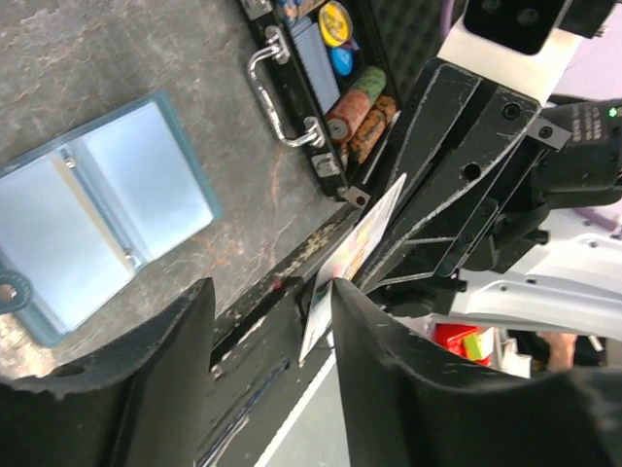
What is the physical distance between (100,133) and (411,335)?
0.241 metres

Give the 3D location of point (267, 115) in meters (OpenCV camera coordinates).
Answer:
(-0.045, -0.121, 0.429)

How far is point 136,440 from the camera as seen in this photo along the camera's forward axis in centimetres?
6.4

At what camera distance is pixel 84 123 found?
0.267 metres

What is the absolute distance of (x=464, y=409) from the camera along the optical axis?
4.7 centimetres

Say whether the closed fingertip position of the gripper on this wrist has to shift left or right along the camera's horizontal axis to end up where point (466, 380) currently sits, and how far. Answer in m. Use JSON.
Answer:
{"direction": "right", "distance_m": 0.038}

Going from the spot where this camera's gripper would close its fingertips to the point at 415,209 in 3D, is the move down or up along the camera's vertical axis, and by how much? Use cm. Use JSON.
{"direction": "up", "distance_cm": 3.0}

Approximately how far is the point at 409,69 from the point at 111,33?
444 millimetres

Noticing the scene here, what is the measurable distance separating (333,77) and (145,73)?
0.253m

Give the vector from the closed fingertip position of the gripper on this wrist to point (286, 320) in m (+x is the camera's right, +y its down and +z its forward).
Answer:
(-0.013, 0.073, 0.297)

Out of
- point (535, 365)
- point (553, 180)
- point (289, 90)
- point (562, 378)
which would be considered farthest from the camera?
point (535, 365)

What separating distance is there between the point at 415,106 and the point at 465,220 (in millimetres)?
65

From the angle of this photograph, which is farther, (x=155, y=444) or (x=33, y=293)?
(x=33, y=293)

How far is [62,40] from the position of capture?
25.6 cm

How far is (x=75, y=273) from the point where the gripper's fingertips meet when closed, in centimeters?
16.3

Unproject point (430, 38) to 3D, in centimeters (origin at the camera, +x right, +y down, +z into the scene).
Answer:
(16.2, -26.7, 58.8)

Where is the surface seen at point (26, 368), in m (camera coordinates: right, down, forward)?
(-0.166, 0.079, 0.231)

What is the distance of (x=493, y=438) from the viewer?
4.8 cm

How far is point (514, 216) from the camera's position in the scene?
1.074ft

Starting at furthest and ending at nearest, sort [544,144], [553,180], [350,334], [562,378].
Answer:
[553,180]
[544,144]
[350,334]
[562,378]

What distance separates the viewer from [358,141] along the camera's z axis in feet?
1.731

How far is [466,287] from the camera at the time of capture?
1.415 ft

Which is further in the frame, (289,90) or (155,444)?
(289,90)

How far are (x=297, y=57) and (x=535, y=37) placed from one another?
0.248 meters

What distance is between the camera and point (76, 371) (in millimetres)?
69

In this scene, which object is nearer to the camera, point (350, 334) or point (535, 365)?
point (350, 334)

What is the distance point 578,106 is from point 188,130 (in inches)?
10.87
